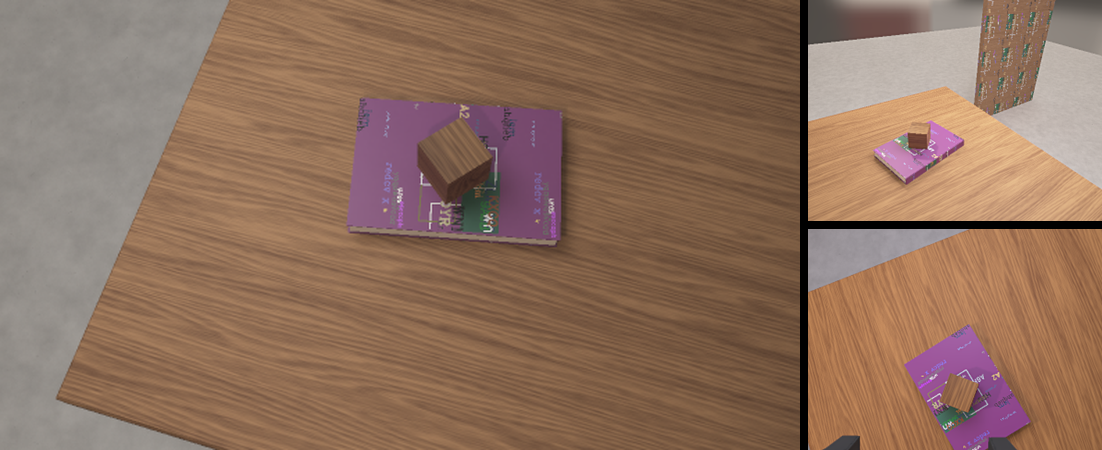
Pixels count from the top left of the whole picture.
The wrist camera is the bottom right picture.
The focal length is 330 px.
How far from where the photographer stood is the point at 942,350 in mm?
508

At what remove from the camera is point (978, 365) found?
499mm

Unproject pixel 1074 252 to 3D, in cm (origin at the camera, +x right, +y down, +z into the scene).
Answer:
(19.0, -13.7, 53.1)

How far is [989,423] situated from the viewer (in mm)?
484

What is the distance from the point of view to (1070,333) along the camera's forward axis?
0.511m

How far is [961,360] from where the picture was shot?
50.3 centimetres

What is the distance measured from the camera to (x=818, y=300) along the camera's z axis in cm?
55.9

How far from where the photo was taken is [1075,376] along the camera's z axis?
1.640 feet

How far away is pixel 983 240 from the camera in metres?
0.548

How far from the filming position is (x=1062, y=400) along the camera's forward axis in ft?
1.627
